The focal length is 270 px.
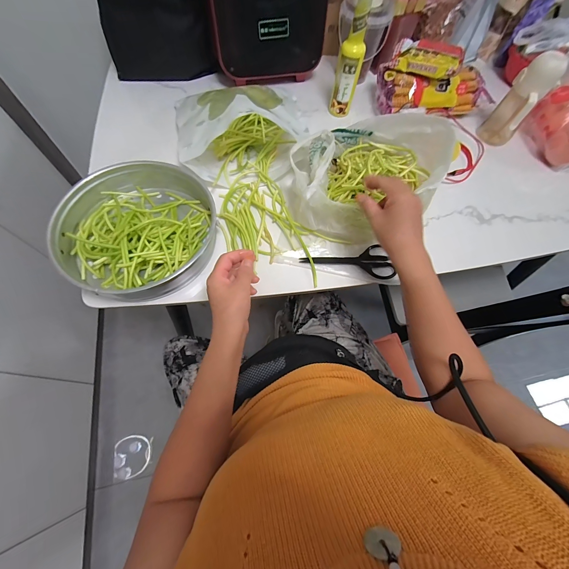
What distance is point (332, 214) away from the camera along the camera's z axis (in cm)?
46.9

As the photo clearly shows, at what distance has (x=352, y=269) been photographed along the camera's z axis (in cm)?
49.2

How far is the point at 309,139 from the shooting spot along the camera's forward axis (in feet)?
1.612

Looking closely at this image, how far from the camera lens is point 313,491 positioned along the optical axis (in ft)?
0.681

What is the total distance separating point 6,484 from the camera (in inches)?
27.07

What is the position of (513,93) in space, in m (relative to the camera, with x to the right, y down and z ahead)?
(0.502, -0.417, 0.588)

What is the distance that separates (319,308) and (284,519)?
0.497 metres

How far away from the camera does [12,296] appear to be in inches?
28.59

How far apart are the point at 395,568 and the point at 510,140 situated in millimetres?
873

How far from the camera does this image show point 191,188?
1.693 feet

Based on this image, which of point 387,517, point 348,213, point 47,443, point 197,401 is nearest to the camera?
point 387,517

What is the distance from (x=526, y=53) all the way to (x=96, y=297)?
1134mm

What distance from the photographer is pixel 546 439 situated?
0.227m

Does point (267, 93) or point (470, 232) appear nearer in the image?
point (470, 232)

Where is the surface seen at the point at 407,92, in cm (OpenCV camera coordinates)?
(29.5, -45.9, 64.4)

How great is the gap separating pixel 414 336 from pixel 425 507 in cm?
23.4

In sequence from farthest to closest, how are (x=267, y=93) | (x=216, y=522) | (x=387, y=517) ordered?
(x=267, y=93) > (x=216, y=522) > (x=387, y=517)

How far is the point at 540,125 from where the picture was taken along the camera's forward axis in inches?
24.52

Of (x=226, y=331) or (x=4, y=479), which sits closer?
(x=226, y=331)

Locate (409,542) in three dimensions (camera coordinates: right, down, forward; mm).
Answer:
(75, 156, 163)

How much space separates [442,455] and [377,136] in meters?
0.530

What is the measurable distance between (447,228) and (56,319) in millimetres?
1136

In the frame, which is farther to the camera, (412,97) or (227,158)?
(412,97)
